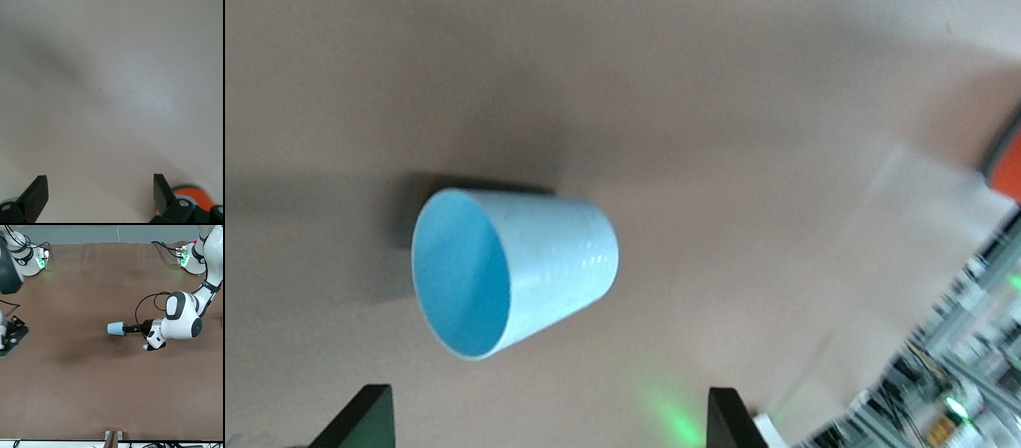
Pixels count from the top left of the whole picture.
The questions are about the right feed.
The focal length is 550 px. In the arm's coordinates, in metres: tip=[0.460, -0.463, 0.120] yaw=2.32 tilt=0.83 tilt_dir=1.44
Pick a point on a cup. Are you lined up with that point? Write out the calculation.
Cup: at (513, 270)
Going straight down, the gripper lands at: (395, 207)
Offset right in the picture ≈ 0.025 m
Offset up in the picture ≈ -0.005 m
Picture right, in the arm's axes = (cos(yaw), sin(yaw)) = (cos(2.32), sin(2.32)) = (-0.681, 0.732)
Picture up, in the arm's axes = (-sin(yaw), cos(yaw)) = (-0.732, -0.681)
Move = offset right · picture right + offset up · picture up = 0.025 · (-0.681, 0.732) + (-0.005) · (-0.732, -0.681) = (-0.013, 0.022) m
New position = tip + move = (0.460, -0.463) + (-0.013, 0.022) = (0.447, -0.441) m
Length of the move = √((-0.013)² + 0.022²) = 0.026 m
Lined up (within 0.02 m)? 0.026 ≥ 0.02, so no
